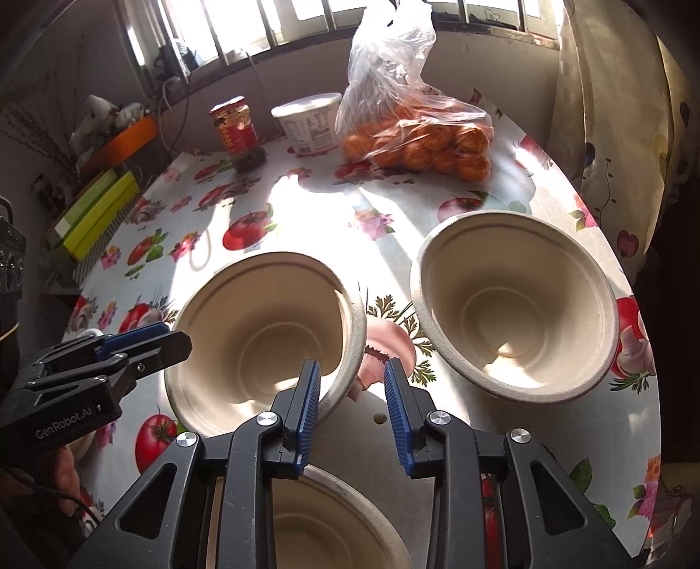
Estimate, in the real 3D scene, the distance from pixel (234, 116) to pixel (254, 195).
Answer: ~16.2 centimeters
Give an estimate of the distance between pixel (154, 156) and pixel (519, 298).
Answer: ~92.5 centimeters
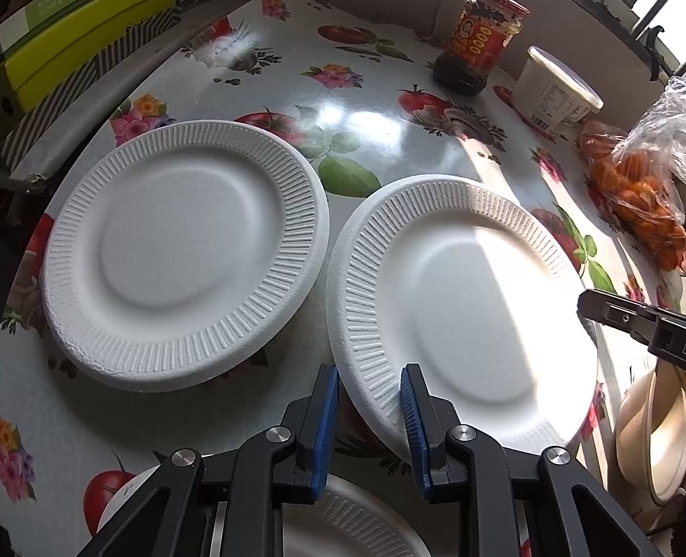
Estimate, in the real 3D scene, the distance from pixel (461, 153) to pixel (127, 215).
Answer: ~25.6 centimeters
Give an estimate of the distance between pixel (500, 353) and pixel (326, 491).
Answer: ~11.1 centimeters
